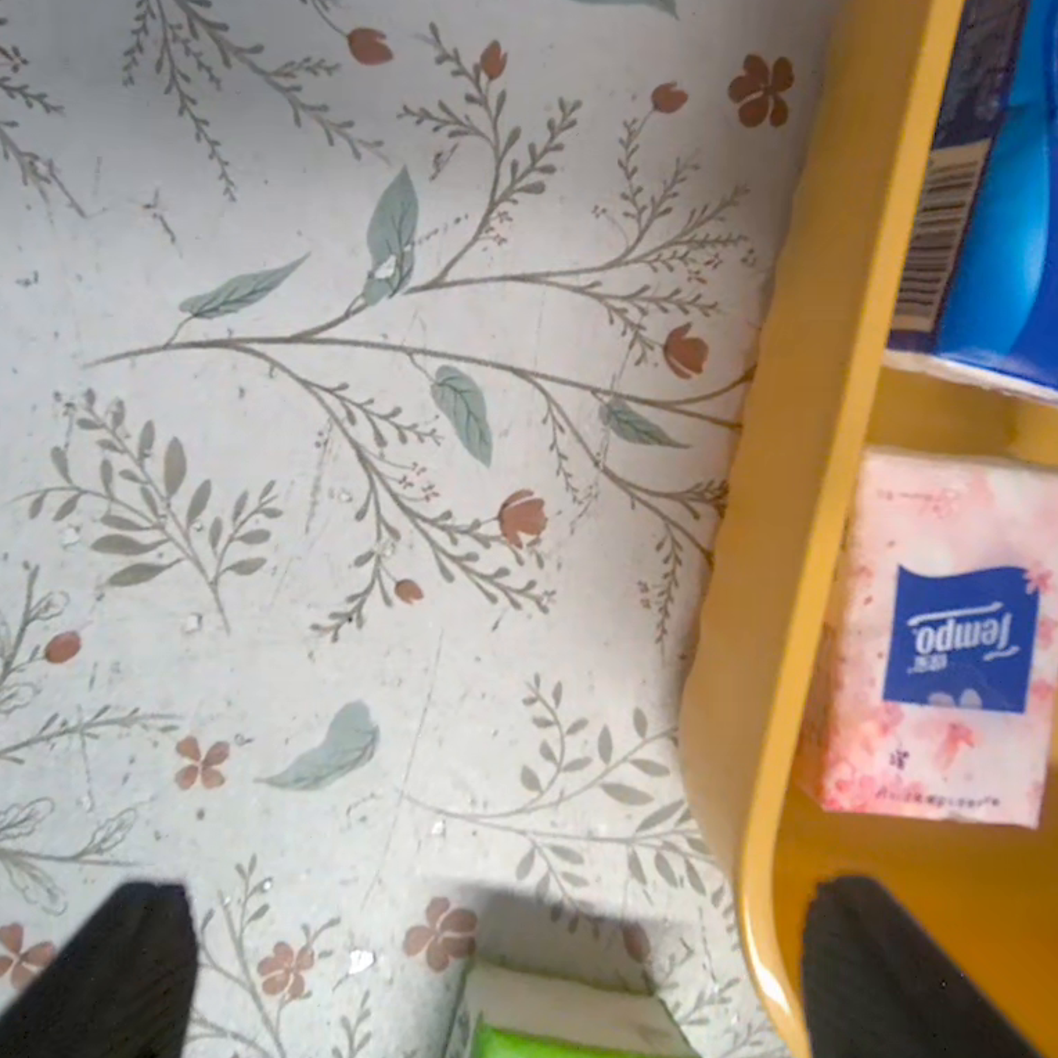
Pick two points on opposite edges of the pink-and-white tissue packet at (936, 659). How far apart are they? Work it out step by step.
Actual size ≈ 7.2 cm
Edges: (915, 818), (964, 458)
Apparent size = √((964 − 915)² + (818 − 458)²) = 363 px
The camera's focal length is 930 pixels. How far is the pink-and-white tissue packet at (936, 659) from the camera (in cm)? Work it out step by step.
Depth = focal length × actual size / apparent size = 930 × 7.2 / 363 = 18.4 cm
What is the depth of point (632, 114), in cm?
21.5
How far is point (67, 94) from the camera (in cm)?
19.6
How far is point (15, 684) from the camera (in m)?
0.20
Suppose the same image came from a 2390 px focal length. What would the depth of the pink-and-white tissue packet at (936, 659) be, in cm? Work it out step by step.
Depth = focal length × actual size / apparent size = 2390 × 7.2 / 363 = 47.4 cm
